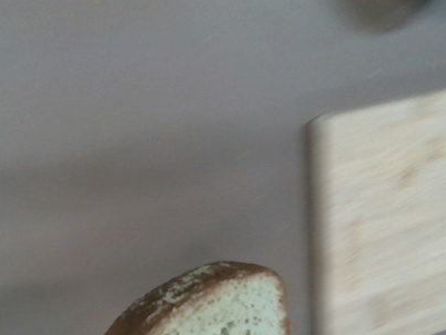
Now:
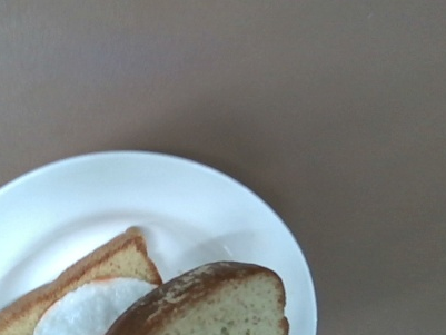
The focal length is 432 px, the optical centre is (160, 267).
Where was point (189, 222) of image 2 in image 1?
out of view
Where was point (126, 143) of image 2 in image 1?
out of view
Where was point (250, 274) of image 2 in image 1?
moved
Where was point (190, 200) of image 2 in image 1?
out of view
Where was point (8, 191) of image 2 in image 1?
out of view
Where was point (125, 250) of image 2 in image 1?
out of view
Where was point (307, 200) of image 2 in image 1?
out of view
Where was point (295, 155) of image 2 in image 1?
out of view
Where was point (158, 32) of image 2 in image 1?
out of view
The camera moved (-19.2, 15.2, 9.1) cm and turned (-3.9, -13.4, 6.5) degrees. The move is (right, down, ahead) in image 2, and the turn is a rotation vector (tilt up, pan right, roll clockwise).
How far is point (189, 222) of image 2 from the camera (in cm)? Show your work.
Match in image 1: out of view, so can't triangulate
Depth by eye ≈ 24.0 cm
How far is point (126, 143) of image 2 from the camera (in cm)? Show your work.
Match in image 1: out of view, so can't triangulate
Depth by eye ≈ 23.9 cm
